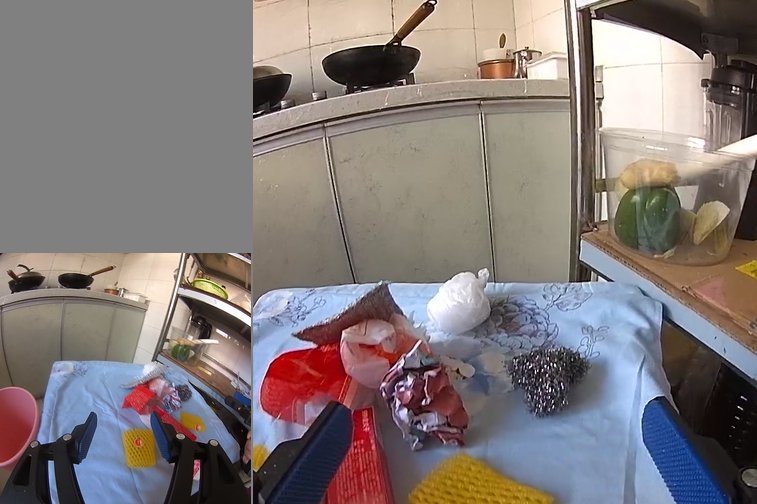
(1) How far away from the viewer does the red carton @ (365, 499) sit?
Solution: Depth: 0.171 m.
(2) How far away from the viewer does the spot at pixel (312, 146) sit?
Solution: Depth: 0.749 m.
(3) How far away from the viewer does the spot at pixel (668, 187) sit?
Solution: Depth: 0.391 m.
